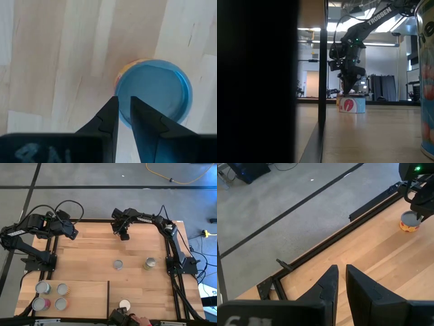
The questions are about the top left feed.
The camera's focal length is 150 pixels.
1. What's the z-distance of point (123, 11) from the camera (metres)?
Roughly 0.138 m from the viewpoint.
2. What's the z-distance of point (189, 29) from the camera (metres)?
Roughly 0.140 m from the viewpoint.
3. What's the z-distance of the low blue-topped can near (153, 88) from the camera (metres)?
Roughly 0.125 m from the viewpoint.
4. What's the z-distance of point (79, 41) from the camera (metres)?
Roughly 0.143 m from the viewpoint.
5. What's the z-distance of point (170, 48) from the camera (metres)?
Roughly 0.144 m from the viewpoint.
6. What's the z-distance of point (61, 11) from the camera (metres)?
Roughly 0.138 m from the viewpoint.
